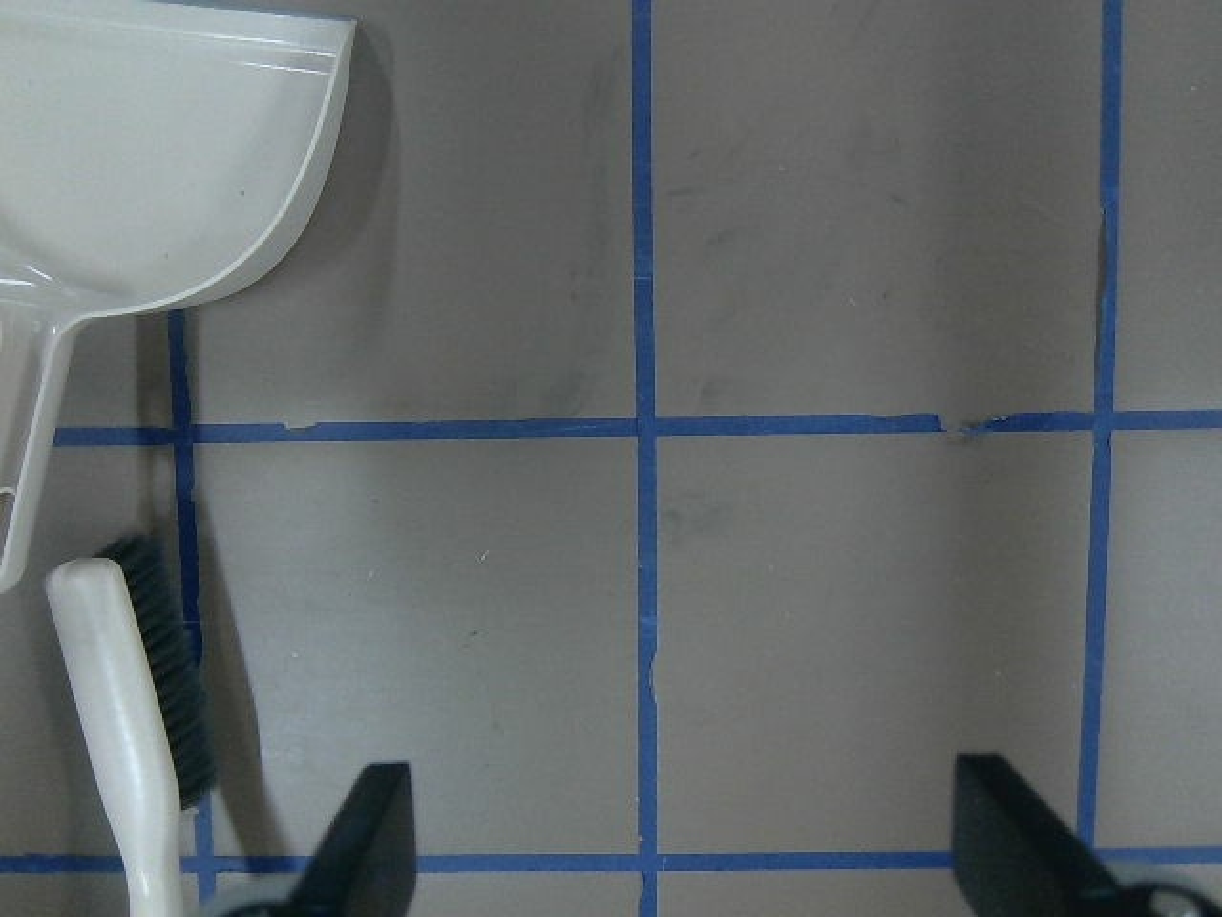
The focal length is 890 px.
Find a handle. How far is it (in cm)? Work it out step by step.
Location: (86, 591)
Opposite edges: (89, 748), (163, 729)
Span in the image = sqrt((163 - 89)^2 + (748 - 729)^2) = 76 px
Actual span: about 3.4 cm
Depth = focal length * actual span / span in the image = 890 * 3.4 / 76 = 39.8 cm
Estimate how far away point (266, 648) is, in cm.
47.7
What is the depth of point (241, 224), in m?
0.454
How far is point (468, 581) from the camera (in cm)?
47.2
